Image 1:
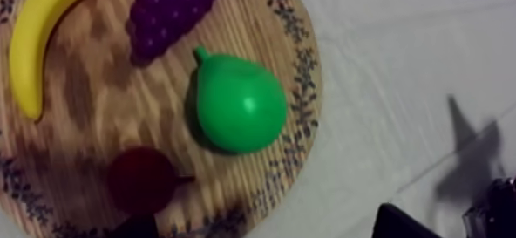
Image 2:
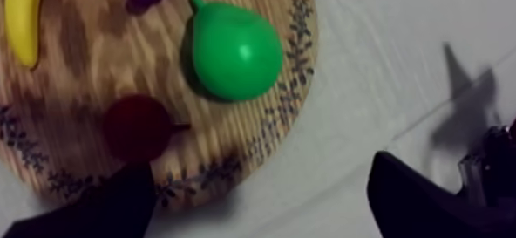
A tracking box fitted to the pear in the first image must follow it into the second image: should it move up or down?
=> up
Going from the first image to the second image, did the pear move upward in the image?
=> yes
